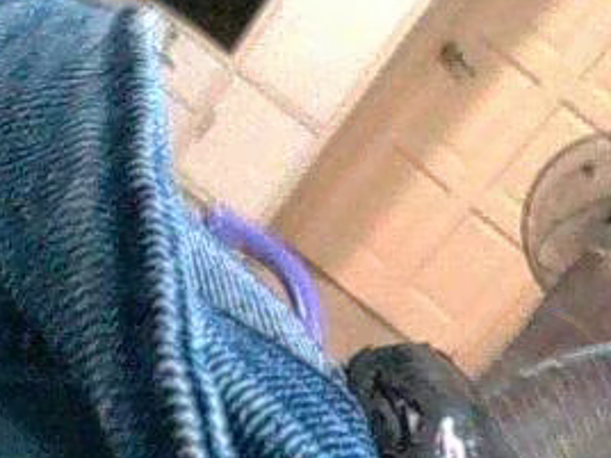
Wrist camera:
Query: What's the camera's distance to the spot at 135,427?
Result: Roughly 6.1 cm.
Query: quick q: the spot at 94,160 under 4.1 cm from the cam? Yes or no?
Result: No.
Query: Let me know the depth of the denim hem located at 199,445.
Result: Roughly 5.9 cm.
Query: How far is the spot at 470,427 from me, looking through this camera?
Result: Roughly 7.1 cm.
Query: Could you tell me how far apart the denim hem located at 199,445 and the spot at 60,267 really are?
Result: Roughly 1.7 cm.
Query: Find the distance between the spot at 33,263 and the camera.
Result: Roughly 6.6 cm.
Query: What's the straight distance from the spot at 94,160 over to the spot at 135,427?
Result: Roughly 1.9 cm.
